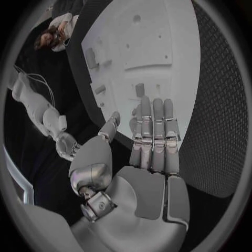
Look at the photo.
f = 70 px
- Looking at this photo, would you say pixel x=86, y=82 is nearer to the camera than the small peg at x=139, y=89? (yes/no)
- no
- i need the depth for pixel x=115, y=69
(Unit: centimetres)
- About 17.3 cm from the camera.
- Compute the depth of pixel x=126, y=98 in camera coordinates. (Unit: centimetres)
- Maybe 20.4 cm.
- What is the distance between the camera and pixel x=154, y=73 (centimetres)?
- Roughly 12.2 cm.
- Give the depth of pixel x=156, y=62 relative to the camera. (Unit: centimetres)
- Pixel x=156, y=62 sits about 10.2 cm away.
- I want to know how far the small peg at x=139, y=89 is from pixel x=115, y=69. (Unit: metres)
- About 0.096 m apart.
